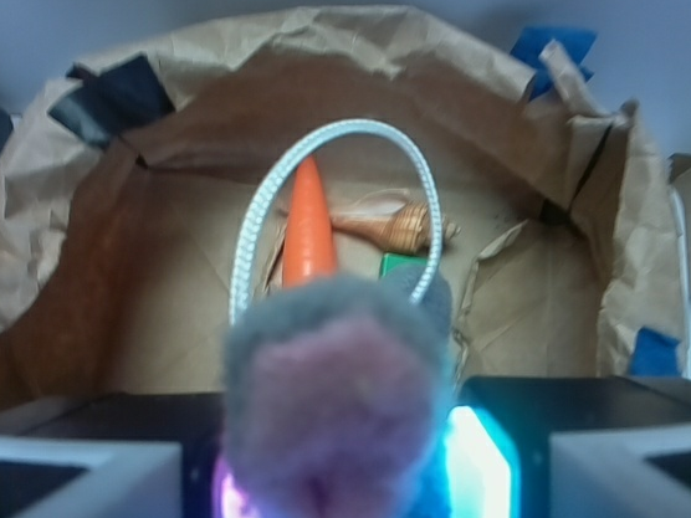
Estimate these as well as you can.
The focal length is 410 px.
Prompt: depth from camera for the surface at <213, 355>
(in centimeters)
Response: Roughly 21.8 centimeters.

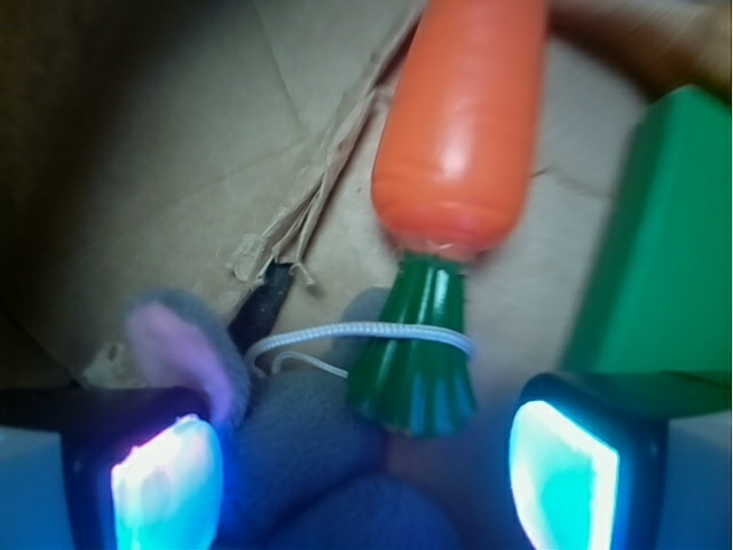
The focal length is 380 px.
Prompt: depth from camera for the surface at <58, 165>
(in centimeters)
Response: Roughly 10.5 centimeters.

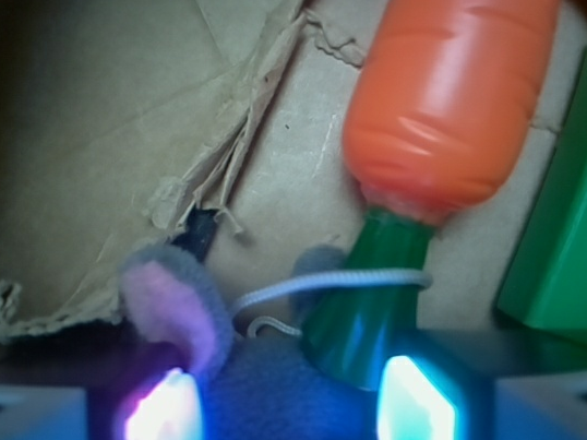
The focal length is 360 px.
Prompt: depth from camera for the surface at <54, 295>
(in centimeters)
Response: Roughly 7.9 centimeters.

